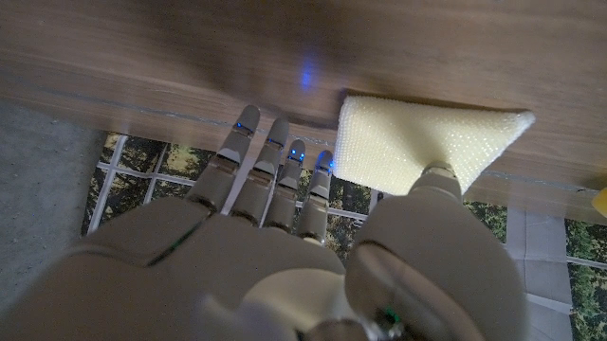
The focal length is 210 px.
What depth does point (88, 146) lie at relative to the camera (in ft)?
1.695

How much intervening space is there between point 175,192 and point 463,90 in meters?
0.548

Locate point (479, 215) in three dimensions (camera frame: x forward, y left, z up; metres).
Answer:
(0.498, -0.407, -0.082)

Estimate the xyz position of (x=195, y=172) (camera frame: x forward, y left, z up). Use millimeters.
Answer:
(499, 264, 11)

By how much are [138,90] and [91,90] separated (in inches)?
2.93

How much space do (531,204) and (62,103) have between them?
2.633 feet

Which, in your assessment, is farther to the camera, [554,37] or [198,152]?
[198,152]

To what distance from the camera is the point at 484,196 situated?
0.415 meters

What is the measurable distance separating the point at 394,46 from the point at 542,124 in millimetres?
111

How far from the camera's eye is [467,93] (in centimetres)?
10.9

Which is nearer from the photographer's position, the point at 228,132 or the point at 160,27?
the point at 160,27

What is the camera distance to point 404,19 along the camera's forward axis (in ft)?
0.245

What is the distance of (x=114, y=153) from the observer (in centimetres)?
49.8

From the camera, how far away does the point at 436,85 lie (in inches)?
4.22

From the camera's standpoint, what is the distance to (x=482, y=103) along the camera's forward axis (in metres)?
0.113

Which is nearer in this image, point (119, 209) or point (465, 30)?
point (465, 30)

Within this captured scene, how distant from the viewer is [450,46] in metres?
0.082

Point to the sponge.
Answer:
(420,145)
